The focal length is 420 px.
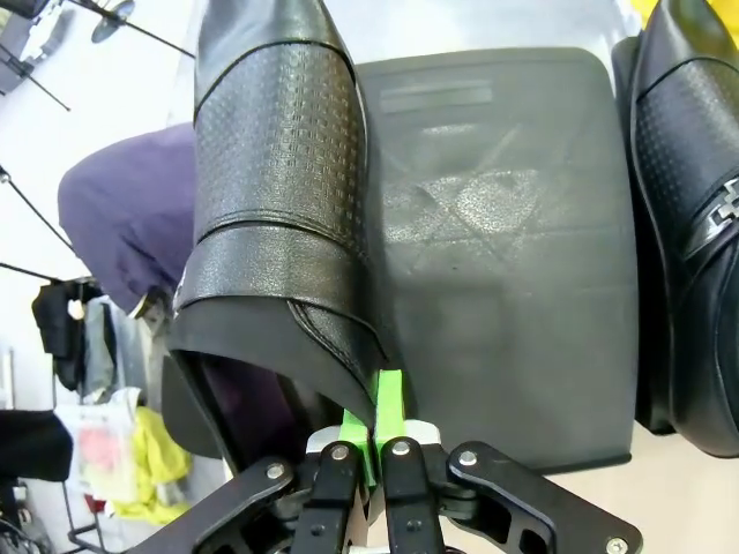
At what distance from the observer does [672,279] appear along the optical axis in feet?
0.566

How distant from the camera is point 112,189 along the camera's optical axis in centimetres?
61.0

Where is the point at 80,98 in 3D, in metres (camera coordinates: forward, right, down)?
(1.790, -1.660, -1.046)

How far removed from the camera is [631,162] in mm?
204

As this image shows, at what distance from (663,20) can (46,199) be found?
2.438 metres

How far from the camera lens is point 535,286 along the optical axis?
21.5 centimetres

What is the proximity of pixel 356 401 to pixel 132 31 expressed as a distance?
2626mm

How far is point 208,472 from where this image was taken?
1255 millimetres

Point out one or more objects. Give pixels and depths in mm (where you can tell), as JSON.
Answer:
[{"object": "black stand", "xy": [508, 266], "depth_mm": 216}, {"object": "black shoe", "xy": [278, 173]}]

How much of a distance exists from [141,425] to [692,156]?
1.455 meters

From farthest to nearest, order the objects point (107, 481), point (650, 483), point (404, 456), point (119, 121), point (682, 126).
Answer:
point (119, 121), point (107, 481), point (650, 483), point (682, 126), point (404, 456)

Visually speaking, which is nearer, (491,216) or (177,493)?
(491,216)

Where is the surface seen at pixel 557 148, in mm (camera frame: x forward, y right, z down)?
(206, 100, -74)

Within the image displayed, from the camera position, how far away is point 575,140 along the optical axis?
20.3 centimetres

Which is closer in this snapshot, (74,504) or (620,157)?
(620,157)

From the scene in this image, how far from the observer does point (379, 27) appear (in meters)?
1.279

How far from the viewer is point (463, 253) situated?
0.220 meters

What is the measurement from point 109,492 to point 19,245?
1.516 meters
